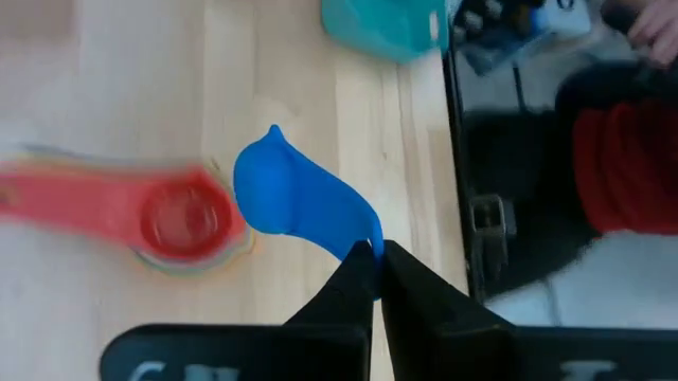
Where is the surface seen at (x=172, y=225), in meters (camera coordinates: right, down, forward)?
(-0.116, 0.022, 0.233)

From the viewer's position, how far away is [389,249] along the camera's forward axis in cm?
9.8

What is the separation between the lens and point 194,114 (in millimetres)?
300

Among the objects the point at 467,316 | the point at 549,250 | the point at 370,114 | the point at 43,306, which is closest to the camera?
the point at 467,316

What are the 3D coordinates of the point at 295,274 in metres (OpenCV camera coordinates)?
(-0.044, 0.076, 0.322)

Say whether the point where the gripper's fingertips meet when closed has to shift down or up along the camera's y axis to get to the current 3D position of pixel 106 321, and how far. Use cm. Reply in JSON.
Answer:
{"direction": "down", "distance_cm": 7.2}

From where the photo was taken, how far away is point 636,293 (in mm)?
2274

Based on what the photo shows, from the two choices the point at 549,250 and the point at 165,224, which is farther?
the point at 549,250

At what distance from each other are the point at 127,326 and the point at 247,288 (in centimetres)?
9.0

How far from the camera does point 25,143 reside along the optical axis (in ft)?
0.775

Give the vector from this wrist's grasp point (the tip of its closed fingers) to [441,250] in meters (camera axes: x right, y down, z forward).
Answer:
(0.114, 0.052, 0.321)

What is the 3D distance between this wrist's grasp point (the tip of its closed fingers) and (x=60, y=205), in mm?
188

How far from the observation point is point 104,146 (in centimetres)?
26.0

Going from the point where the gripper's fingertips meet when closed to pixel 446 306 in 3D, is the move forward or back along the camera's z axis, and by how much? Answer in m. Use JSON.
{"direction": "back", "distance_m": 0.045}

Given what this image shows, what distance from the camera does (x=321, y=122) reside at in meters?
0.370

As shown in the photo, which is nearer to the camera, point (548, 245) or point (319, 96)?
point (319, 96)

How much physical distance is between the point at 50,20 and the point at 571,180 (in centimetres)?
90.5

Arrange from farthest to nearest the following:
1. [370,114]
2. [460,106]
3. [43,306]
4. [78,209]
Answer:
[460,106], [370,114], [43,306], [78,209]

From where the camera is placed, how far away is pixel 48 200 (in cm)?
18.9

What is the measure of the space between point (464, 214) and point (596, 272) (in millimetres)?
2234

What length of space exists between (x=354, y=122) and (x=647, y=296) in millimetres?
2947

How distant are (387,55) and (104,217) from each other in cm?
34.5

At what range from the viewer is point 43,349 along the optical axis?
0.222 m

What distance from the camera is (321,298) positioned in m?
0.068

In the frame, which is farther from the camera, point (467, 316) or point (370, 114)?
point (370, 114)

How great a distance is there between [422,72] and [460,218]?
20.8cm

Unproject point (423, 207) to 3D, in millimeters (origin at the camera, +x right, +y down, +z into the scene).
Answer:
(101, 17, 427)
